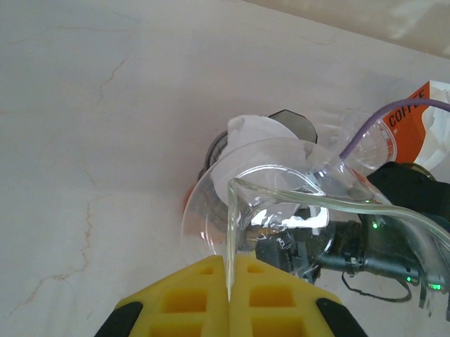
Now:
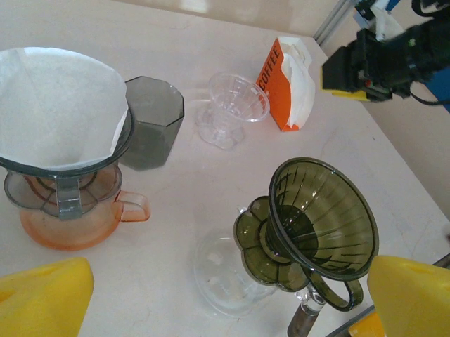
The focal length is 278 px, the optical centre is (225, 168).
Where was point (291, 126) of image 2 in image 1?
hidden
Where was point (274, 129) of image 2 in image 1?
hidden
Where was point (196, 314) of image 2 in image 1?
hidden
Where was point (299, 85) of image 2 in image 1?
[436, 136]
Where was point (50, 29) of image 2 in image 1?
[216, 36]
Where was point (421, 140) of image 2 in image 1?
out of view
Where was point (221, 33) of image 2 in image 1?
[365, 52]
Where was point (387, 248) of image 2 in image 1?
out of view
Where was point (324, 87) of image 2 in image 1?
out of view
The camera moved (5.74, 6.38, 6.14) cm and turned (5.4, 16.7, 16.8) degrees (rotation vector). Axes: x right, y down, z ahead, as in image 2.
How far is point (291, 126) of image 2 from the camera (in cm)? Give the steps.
In image 1: hidden, so can't triangulate
Depth by eye ~ 56.1 cm
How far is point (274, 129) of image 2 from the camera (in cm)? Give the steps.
In image 1: hidden, so can't triangulate
Depth by eye ~ 55.6 cm
